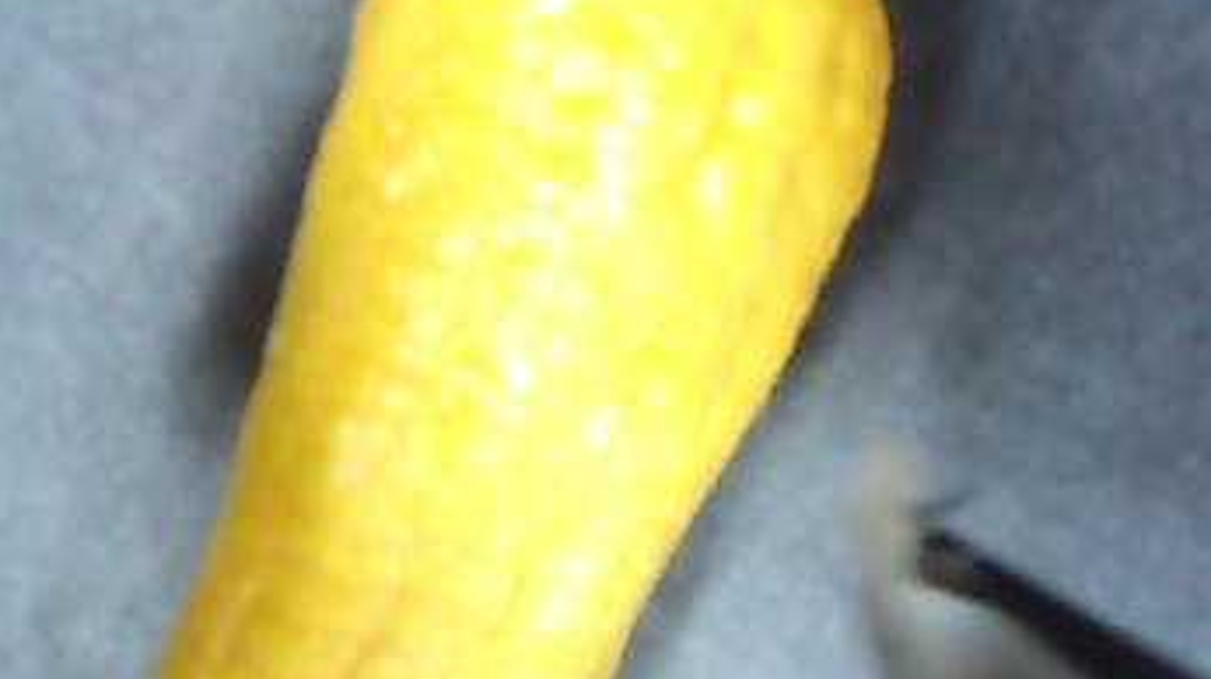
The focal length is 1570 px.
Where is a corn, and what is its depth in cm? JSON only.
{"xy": [491, 453], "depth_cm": 11.2}
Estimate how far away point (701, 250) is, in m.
0.108
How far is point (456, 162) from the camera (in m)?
0.109
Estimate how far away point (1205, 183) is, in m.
0.134
